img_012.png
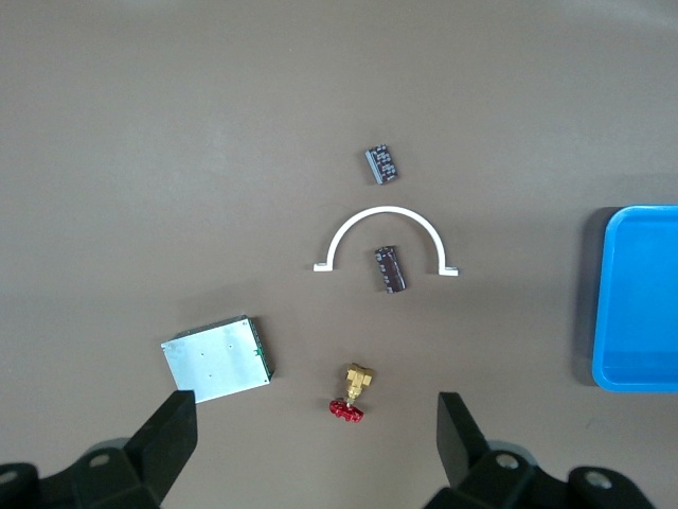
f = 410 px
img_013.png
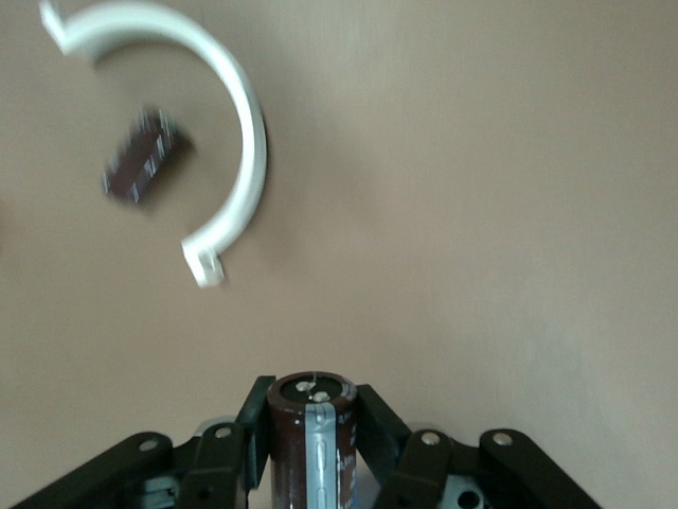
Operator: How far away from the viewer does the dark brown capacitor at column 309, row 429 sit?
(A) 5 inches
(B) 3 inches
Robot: A
